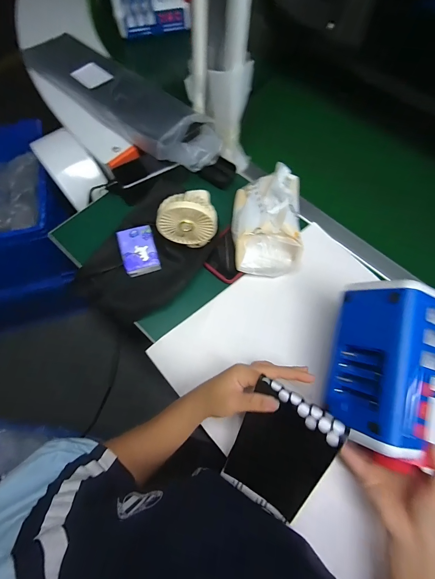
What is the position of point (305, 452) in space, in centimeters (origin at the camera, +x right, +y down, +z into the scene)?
(11.5, 21.3, 37.5)

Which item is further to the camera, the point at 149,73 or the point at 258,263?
the point at 149,73

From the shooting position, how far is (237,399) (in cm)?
32.4

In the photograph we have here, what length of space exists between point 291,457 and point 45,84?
2.651 ft

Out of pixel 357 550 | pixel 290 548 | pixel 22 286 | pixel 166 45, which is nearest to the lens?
pixel 290 548

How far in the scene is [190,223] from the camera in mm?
434

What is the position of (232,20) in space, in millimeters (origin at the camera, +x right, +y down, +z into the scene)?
(20, -359, 384)

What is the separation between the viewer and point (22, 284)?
130.8 cm

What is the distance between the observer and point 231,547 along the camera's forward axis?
0.307m

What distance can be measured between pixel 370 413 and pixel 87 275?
445 millimetres

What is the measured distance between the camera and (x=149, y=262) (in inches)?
18.51

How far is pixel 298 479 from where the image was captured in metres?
0.374

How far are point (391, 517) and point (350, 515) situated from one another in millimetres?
75

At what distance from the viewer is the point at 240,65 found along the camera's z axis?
0.428 m

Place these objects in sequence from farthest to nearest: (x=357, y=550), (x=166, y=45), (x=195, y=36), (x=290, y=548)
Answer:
1. (x=166, y=45)
2. (x=195, y=36)
3. (x=357, y=550)
4. (x=290, y=548)

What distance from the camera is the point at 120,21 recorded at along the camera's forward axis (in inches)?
28.58

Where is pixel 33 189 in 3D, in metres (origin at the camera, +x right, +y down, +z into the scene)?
(-0.546, -0.296, 0.853)

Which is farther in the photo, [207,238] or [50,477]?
[207,238]

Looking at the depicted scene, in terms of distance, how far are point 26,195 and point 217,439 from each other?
0.865m

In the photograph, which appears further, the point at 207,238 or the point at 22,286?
the point at 22,286

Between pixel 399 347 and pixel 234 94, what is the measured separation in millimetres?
441

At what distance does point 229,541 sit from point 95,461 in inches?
6.90

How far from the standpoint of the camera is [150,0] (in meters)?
0.718
